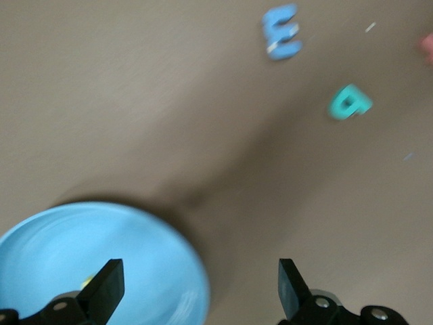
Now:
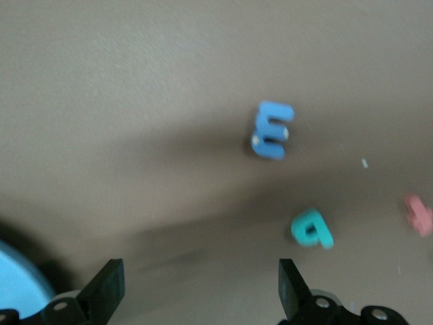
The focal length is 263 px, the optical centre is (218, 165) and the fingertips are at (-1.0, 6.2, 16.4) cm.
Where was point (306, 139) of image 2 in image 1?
[313, 26]
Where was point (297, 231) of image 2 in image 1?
[336, 109]
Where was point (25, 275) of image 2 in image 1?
[163, 230]
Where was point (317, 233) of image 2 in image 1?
[356, 102]
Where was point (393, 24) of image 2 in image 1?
out of view
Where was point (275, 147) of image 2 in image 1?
[290, 44]
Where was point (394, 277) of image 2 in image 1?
out of view
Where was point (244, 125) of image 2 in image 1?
[255, 42]
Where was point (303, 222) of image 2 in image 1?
[340, 99]
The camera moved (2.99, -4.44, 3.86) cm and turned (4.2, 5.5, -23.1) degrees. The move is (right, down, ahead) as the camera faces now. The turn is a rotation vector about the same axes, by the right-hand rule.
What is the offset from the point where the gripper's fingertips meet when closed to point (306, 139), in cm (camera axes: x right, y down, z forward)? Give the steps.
Same point in image 1: (313, 26)
Lens distortion: small
Corrected for the turn = (313, 26) rotated by (-4.2, -5.5, 23.1) degrees = (323, 94)
Parallax in y = 94 - 139 = -45 px
Pixels from centre = 94 - 165 = -71 px
Depth = (focal length * move down - pixels from centre * move ahead) / parallax = (263 * (-4.44) - (-71) * 3.86) / (-45) = (-1167.72 - (-274.06)) / (-45) = -893.66 / (-45) = 19.9 cm
Right of the camera = (x - centre x) * depth / focal length = (306 - 218) * 19.9 / 263 = 6.7 cm
Down from the camera = (y - centre y) * depth / focal length = (139 - 165) * 19.9 / 263 = -2.0 cm
Offset = (right, down, depth) - fingertips = (6.7, -2.0, 19.9) - (-1.0, 6.2, 16.4) = (7.7, -8.2, 3.5) cm
Between the fingers? no
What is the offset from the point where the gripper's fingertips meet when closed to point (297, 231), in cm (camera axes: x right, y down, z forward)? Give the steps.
Same point in image 1: (336, 109)
Lens distortion: small
Corrected for the turn = (336, 109) rotated by (-4.2, -5.5, 23.1) degrees = (315, 174)
Parallax in y = 174 - 231 = -57 px
Pixels from centre = 174 - 165 = 9 px
Depth = (focal length * move down - pixels from centre * move ahead) / parallax = (263 * (-4.44) - 9 * 3.86) / (-57) = (-1167.72 - 34.74) / (-57) = -1202.46 / (-57) = 21.1 cm
Right of the camera = (x - centre x) * depth / focal length = (297 - 218) * 21.1 / 263 = 6.3 cm
Down from the camera = (y - centre y) * depth / focal length = (231 - 165) * 21.1 / 263 = 5.3 cm
Offset = (right, down, depth) - fingertips = (6.3, 5.3, 21.1) - (-1.0, 6.2, 16.4) = (7.3, -0.9, 4.7) cm
Between the fingers? no
